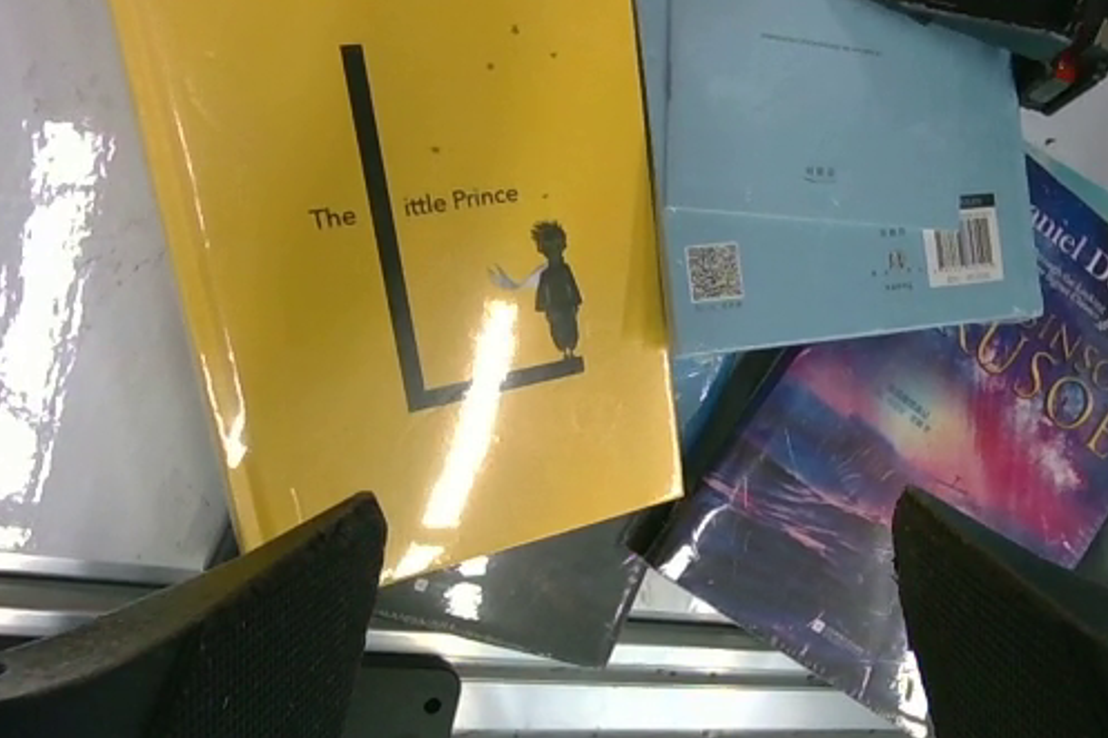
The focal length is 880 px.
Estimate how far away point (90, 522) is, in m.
0.275
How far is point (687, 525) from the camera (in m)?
0.325
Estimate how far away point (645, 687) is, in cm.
37.9
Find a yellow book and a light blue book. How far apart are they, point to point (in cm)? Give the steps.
Yellow book: pixel (384, 56), depth ~ 25.3 cm
Light blue book: pixel (823, 108), depth ~ 30.8 cm
Gap in the image plane ~ 13.9 cm
Depth gap = 30.8 - 25.3 = 5.5 cm
Distance = sqrt(gap in the image plane**2 + depth gap**2) = sqrt(13.9**2 + 5.5**2) = 14.9 cm
